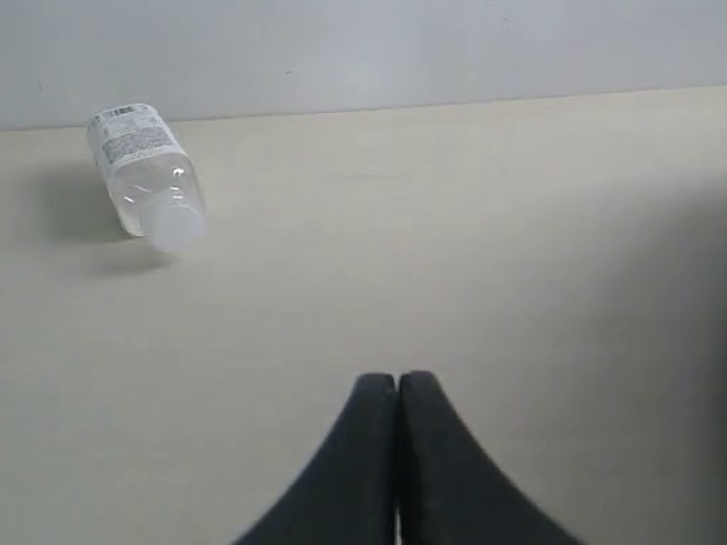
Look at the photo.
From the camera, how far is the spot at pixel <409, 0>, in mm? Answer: 586
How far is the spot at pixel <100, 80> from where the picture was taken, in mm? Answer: 641
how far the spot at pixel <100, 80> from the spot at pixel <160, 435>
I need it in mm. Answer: 415
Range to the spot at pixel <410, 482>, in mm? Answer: 96
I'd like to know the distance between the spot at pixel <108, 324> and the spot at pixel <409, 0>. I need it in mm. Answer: 370
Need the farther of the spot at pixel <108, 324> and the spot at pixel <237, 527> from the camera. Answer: spot at pixel <108, 324>
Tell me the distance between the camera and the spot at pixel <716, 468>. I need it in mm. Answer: 308
